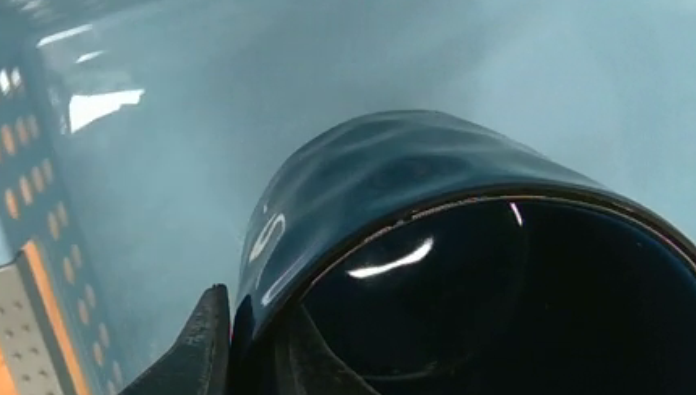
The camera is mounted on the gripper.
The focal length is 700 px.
depth excess of pixel (x=46, y=340) over pixel (x=426, y=159): 0.031 m
pixel (x=691, y=107) to pixel (x=580, y=303) straight line: 0.160 m
spatial distance pixel (x=117, y=188) to pixel (x=46, y=340): 0.080 m
d_depth(pixel (x=117, y=188), pixel (x=580, y=303)): 0.066 m
spatial distance pixel (x=34, y=88) to pixel (x=318, y=38): 0.098 m
camera range to pixel (x=34, y=88): 0.221 m
pixel (x=691, y=107) observed depth: 0.297 m
